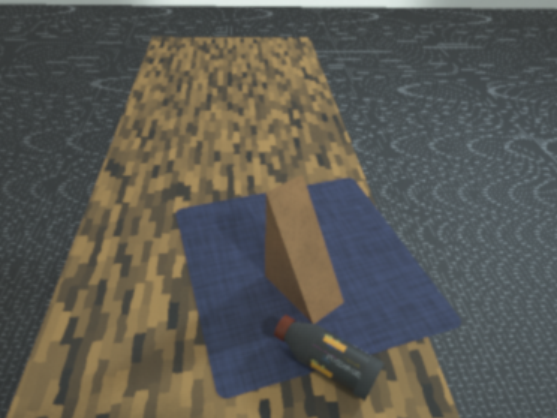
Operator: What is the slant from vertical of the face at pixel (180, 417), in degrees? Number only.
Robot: 90
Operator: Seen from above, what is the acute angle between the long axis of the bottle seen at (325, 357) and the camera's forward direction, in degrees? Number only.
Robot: 58
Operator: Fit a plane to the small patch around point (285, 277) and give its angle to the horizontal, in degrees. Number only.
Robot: 90
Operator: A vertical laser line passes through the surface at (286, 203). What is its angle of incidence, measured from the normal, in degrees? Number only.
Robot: 56
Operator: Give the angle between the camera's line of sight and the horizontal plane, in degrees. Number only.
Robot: 41
